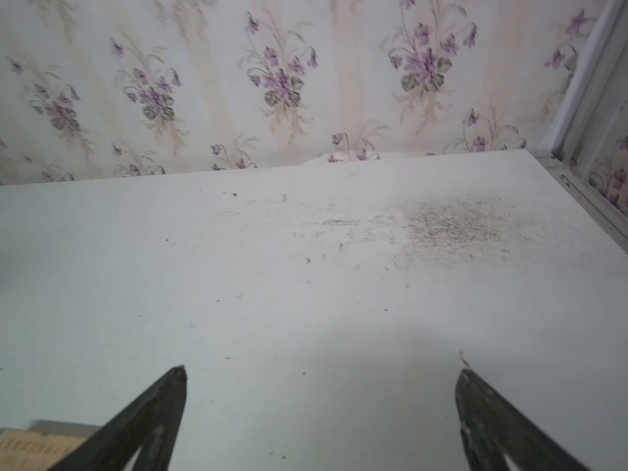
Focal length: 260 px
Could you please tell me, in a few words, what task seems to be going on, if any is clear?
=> No clear task; gripper over surface
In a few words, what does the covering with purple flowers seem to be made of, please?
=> Paper, like wallpaper
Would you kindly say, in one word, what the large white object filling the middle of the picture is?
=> Table
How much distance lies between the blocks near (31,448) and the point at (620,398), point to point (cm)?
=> 41
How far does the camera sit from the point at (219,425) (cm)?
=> 19
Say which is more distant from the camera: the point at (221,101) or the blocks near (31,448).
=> point at (221,101)
